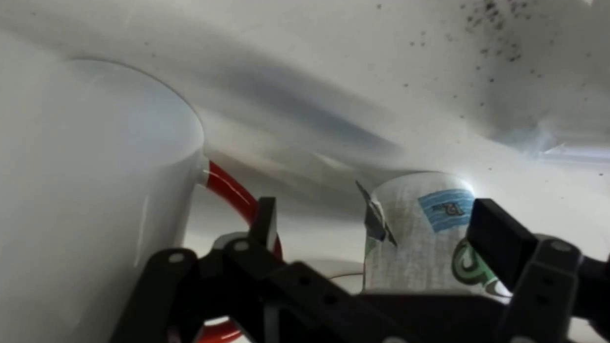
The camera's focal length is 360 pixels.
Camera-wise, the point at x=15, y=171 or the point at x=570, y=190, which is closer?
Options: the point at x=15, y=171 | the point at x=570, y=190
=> the point at x=15, y=171
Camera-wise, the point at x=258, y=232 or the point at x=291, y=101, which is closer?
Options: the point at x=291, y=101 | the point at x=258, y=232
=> the point at x=258, y=232
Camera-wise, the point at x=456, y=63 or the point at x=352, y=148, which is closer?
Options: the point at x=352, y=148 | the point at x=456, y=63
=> the point at x=456, y=63
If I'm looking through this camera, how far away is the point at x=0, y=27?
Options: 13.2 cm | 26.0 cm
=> 13.2 cm
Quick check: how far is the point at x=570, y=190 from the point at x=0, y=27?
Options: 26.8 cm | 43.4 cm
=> 26.8 cm
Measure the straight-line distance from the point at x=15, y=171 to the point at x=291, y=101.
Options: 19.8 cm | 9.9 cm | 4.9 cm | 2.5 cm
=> 9.9 cm
